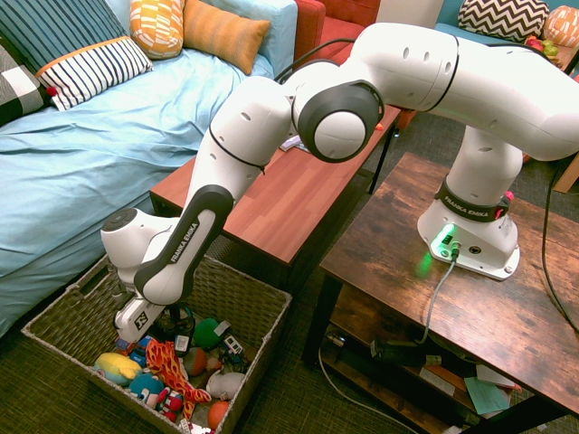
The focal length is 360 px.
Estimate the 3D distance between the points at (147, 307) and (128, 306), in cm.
4.3
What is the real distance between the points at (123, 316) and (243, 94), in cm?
49.0
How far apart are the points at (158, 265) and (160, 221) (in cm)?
12.1
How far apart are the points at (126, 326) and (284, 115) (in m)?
0.513
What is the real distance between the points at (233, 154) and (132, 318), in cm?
41.2
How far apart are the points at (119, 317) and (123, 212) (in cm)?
20.9
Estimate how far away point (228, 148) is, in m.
0.541
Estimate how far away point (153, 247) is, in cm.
63.8
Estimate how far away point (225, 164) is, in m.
0.545
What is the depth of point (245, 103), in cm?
51.1
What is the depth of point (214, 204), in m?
0.546
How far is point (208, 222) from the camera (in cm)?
55.9
